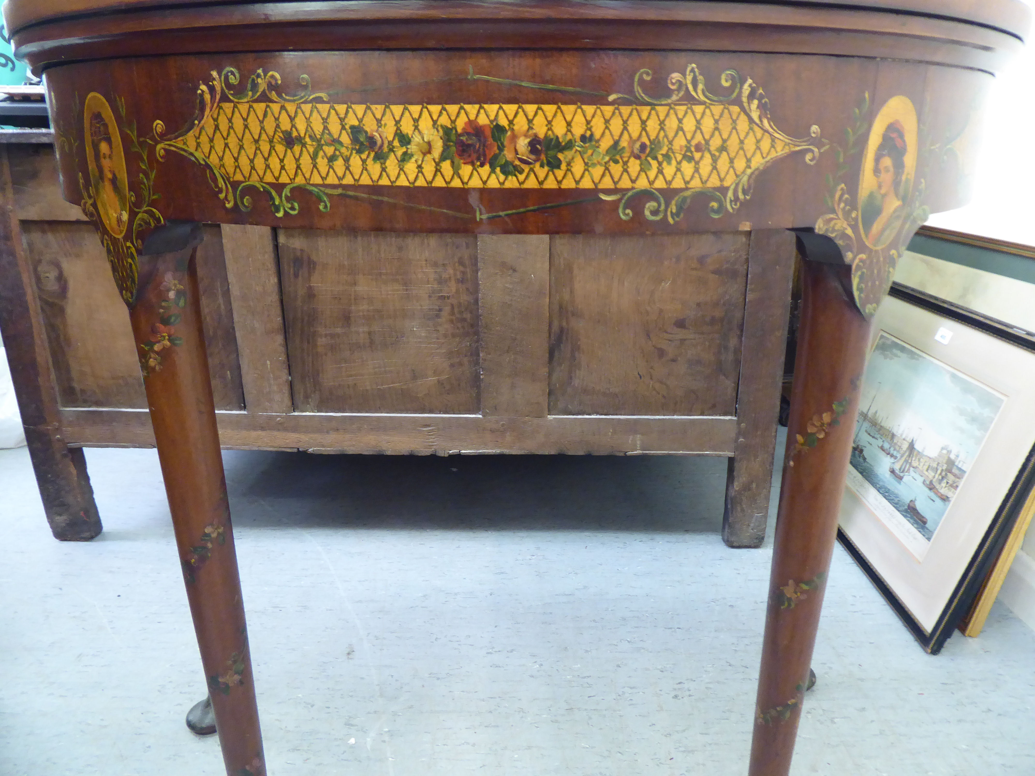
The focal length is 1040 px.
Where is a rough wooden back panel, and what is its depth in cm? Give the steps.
Pixel: (381, 322)
Edge pixels: (282, 283), (478, 359)
Span in the image = √((478 - 282)² + (359 - 283)²) = 210 px
True span ≈ 29.1 cm
Distance = focal length · true span / span in the image = 1040 · 29.1 / 210 = 144.1 cm
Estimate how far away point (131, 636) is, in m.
1.312
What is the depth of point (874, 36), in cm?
75.6
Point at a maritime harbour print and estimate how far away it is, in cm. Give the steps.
Pixel: (916, 438)
Edge pixels: (906, 545), (924, 353)
Span in the image = √((924 - 906)² + (545 - 353)²) = 193 px
True span ≈ 26.5 cm
Distance = focal length · true span / span in the image = 1040 · 26.5 / 193 = 142.8 cm
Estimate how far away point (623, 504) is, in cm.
162.1
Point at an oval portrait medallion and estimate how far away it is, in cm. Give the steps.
Pixel: (888, 172)
Edge pixels: (876, 247), (900, 94)
Span in the image = √((900 - 876)² + (247 - 94)²) = 155 px
True span ≈ 11.8 cm
Distance = focal length · true span / span in the image = 1040 · 11.8 / 155 = 79.2 cm
